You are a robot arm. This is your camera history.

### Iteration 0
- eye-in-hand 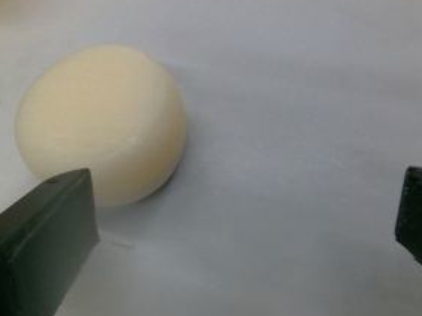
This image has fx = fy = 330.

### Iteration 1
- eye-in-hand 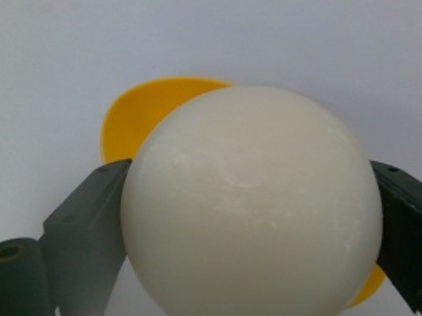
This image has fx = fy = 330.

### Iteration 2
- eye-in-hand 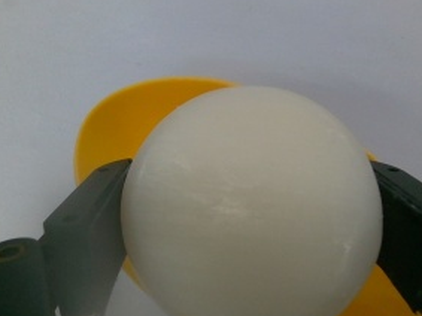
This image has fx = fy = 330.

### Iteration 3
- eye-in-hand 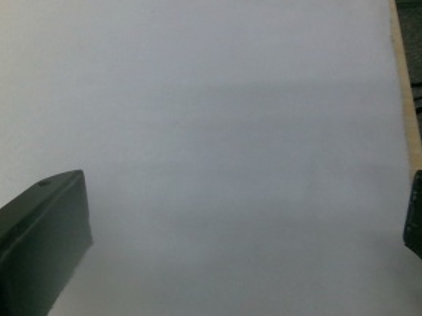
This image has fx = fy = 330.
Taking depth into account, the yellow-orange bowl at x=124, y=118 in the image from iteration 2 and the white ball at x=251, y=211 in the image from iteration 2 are 7.5 cm apart.
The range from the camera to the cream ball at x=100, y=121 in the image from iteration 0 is 12.1 cm.
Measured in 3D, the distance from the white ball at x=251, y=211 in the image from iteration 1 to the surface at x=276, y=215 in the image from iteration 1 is 0.6 cm.
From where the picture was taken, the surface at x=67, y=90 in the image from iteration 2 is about 18.7 cm away.
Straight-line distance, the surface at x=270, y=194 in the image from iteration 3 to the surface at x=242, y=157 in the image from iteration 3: 2.1 cm.
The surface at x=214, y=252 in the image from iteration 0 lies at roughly 13.2 cm from the camera.
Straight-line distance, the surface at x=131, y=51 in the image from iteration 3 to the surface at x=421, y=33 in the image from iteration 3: 133.2 cm.
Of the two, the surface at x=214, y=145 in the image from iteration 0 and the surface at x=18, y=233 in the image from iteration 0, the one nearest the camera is the surface at x=18, y=233 in the image from iteration 0.
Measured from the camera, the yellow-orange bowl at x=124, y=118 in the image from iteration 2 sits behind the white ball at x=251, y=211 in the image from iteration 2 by 5.5 cm.
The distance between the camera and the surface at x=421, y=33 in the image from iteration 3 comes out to 116.2 cm.
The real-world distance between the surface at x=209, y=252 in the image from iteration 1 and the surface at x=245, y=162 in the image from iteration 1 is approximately 2.2 cm.
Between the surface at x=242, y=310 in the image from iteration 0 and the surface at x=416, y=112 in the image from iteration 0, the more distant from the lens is the surface at x=416, y=112 in the image from iteration 0.
